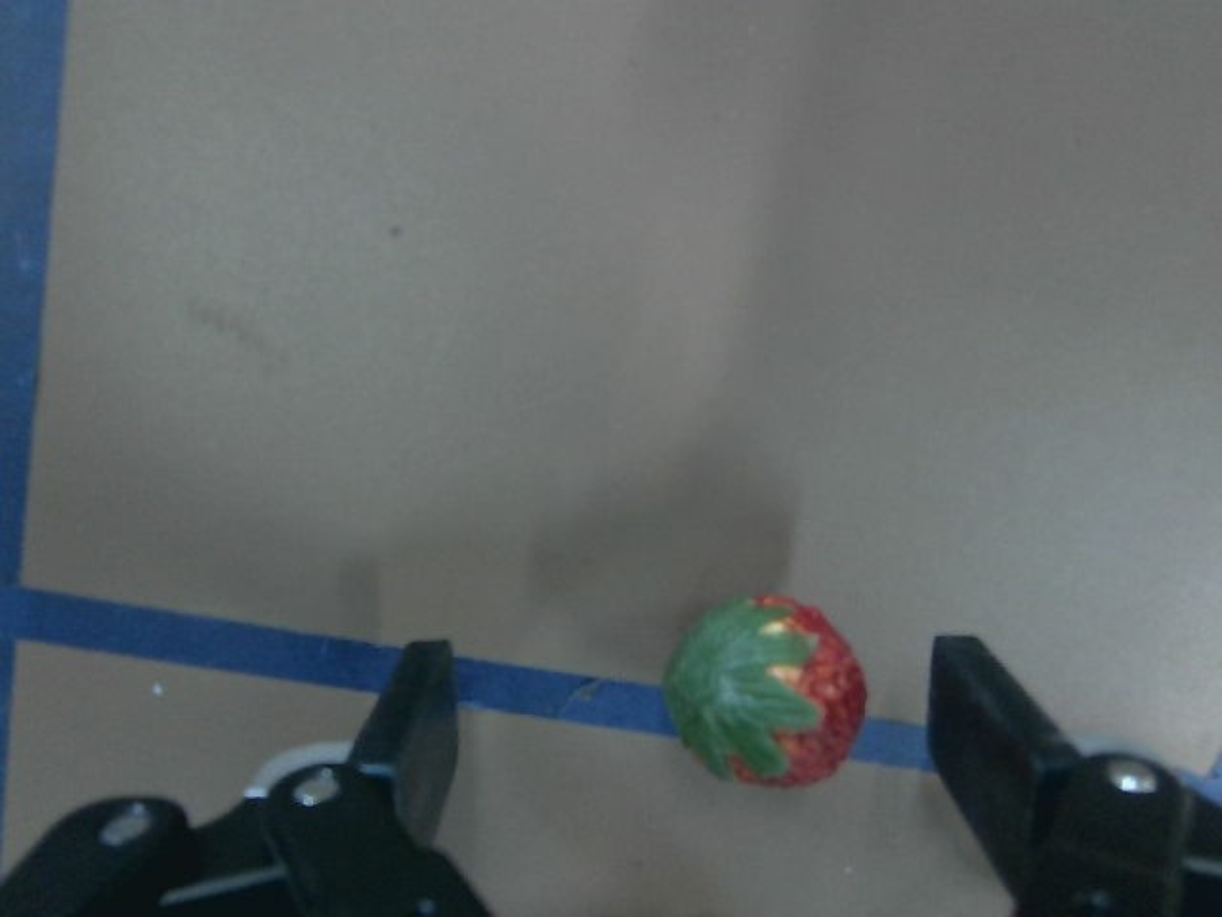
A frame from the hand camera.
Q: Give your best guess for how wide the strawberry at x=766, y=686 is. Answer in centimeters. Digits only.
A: 3.1
